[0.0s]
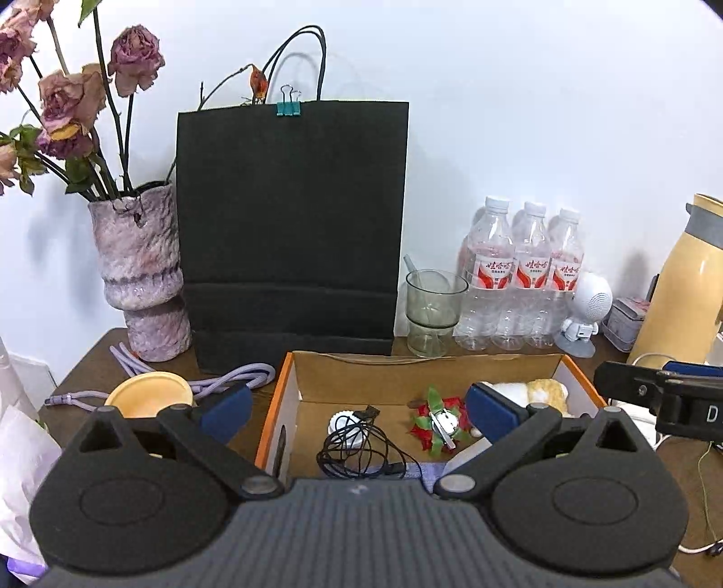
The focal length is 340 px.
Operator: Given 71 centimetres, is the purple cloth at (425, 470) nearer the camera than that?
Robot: yes
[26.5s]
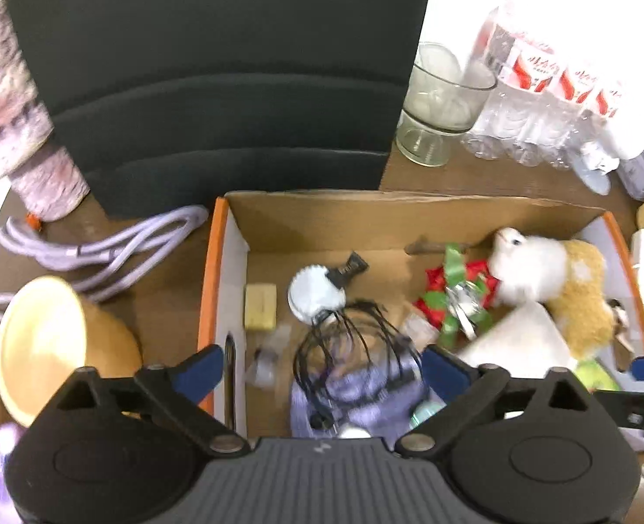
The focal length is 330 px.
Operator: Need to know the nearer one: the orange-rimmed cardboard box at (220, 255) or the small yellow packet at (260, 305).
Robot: the orange-rimmed cardboard box
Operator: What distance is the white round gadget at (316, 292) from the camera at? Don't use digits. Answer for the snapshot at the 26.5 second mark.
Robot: twenty-two centimetres
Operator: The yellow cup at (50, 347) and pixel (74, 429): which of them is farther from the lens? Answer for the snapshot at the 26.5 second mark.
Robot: the yellow cup at (50, 347)
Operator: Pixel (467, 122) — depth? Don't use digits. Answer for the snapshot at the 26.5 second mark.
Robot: twenty-five centimetres
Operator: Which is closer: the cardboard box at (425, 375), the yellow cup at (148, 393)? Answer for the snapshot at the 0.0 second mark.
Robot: the yellow cup
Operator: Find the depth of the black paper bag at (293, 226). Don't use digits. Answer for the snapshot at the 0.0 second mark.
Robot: thirty-four centimetres
